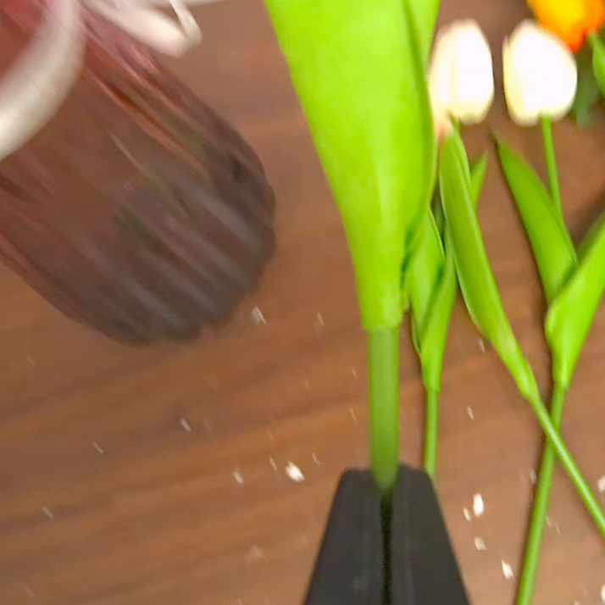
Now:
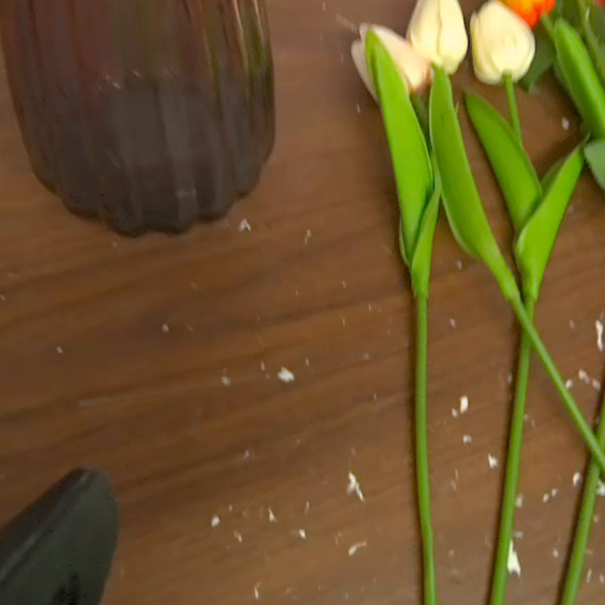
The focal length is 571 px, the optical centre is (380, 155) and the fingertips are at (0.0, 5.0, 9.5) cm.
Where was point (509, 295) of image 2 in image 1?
[525, 392]
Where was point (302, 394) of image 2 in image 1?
[310, 492]
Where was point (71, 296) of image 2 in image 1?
[106, 396]
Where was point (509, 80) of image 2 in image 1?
[546, 122]
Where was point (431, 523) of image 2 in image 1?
out of view
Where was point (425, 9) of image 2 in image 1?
[441, 51]
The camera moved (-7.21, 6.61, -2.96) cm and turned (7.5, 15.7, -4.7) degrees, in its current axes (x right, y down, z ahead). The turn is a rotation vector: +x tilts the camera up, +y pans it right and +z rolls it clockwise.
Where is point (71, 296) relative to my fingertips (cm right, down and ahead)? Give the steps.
In image 1: (106, 396)
Lens distortion: small
With the camera's turn undone = (106, 396) rotated by (-7.5, -15.7, 4.7) degrees = (-186, 517)
Disparity in x = -186 - 71 = -257 px
Pixels from centre = -186 - 380 = -566 px
Depth = (focal length * move right - pixels from centre * move ahead) / disparity = (571 * (-7.21) - (-566) * (-2.96)) / (-257) = (-4116.91 - 1675.36) / (-257) = -5792.27 / (-257) = 22.5 cm
Right of the camera ≈ -12.1 cm
Down from the camera ≈ 5.2 cm
From the fingertips = (right, down, depth) - fingertips = (-12.1, 5.2, 22.5) - (0.0, 5.0, 9.5) = (-12.1, 0.2, 13.0) cm
Between the fingers? no
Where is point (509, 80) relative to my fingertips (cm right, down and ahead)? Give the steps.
In image 1: (546, 122)
Lens distortion: small
With the camera's turn undone = (546, 122) rotated by (-7.5, -15.7, 4.7) degrees = (384, 204)
Disparity in x = 384 - 509 = -125 px
Pixels from centre = 384 - 380 = 4 px
Depth = (focal length * move right - pixels from centre * move ahead) / disparity = (571 * (-7.21) - 4 * (-2.96)) / (-125) = (-4116.91 - (-11.84)) / (-125) = -4105.07 / (-125) = 32.8 cm
Right of the camera ≈ 7.5 cm
Down from the camera ≈ -4.0 cm
From the fingertips = (right, down, depth) - fingertips = (7.5, -4.0, 32.8) - (0.0, 5.0, 9.5) = (7.5, -9.0, 23.3) cm
Between the fingers? no
